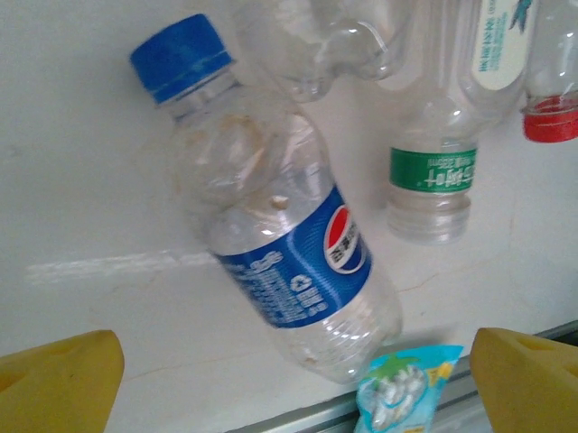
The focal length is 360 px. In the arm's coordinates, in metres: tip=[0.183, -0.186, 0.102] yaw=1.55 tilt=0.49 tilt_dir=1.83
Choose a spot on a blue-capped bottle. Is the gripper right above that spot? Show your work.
Blue-capped bottle: pixel (289, 244)
Going straight down, the gripper lands at: (241, 280)
Error right in the picture ~ 0.015 m
Error up in the picture ~ 0.014 m
Picture right, in the arm's axes = (cos(yaw), sin(yaw)) = (cos(1.55), sin(1.55)) = (0.021, 1.000)
Picture up, in the arm's axes = (-sin(yaw), cos(yaw)) = (-1.000, 0.021)
Move = error right * picture right + error up * picture up = 0.015 * (0.021, 1.000) + 0.014 * (-1.000, 0.021) = (-0.014, 0.015) m
Target = tip + move = (0.183, -0.186) + (-0.014, 0.015) = (0.169, -0.171) m
Length of the move = sqrt((-0.014)**2 + 0.015**2) = 0.021 m
Lined up (within 0.02 m)? 0.021 >= 0.02, so no
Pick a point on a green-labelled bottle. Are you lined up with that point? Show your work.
Green-labelled bottle: pixel (431, 171)
Going straight down, the gripper lands at: (241, 280)
Error right in the picture ~ 0.093 m
Error up in the picture ~ 0.030 m
Picture right, in the arm's axes = (cos(yaw), sin(yaw)) = (cos(1.55), sin(1.55)) = (0.021, 1.000)
Picture up, in the arm's axes = (-sin(yaw), cos(yaw)) = (-1.000, 0.021)
Move = error right * picture right + error up * picture up = 0.093 * (0.021, 1.000) + 0.030 * (-1.000, 0.021) = (-0.028, 0.094) m
Target = tip + move = (0.183, -0.186) + (-0.028, 0.094) = (0.155, -0.092) m
Length of the move = sqrt((-0.028)**2 + 0.094**2) = 0.098 m
Lined up (within 0.02 m)? 0.098 >= 0.02, so no
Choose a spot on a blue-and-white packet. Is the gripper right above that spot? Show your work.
Blue-and-white packet: pixel (402, 388)
Going straight down, the gripper lands at: (241, 280)
Error right in the picture ~ 0.120 m
Error up in the picture ~ -0.130 m
Picture right, in the arm's axes = (cos(yaw), sin(yaw)) = (cos(1.55), sin(1.55)) = (0.021, 1.000)
Picture up, in the arm's axes = (-sin(yaw), cos(yaw)) = (-1.000, 0.021)
Move = error right * picture right + error up * picture up = 0.120 * (0.021, 1.000) + (-0.130) * (-1.000, 0.021) = (0.133, 0.117) m
Target = tip + move = (0.183, -0.186) + (0.133, 0.117) = (0.316, -0.069) m
Length of the move = sqrt(0.133**2 + 0.117**2) = 0.177 m
Lined up (within 0.02 m)? 0.177 >= 0.02, so no
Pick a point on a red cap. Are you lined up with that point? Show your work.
Red cap: pixel (551, 117)
Going straight down, the gripper lands at: (241, 280)
Error right in the picture ~ 0.189 m
Error up in the picture ~ 0.051 m
Picture right, in the arm's axes = (cos(yaw), sin(yaw)) = (cos(1.55), sin(1.55)) = (0.021, 1.000)
Picture up, in the arm's axes = (-sin(yaw), cos(yaw)) = (-1.000, 0.021)
Move = error right * picture right + error up * picture up = 0.189 * (0.021, 1.000) + 0.051 * (-1.000, 0.021) = (-0.047, 0.190) m
Target = tip + move = (0.183, -0.186) + (-0.047, 0.190) = (0.136, 0.004) m
Length of the move = sqrt((-0.047)**2 + 0.190**2) = 0.196 m
Lined up (within 0.02 m)? 0.196 >= 0.02, so no
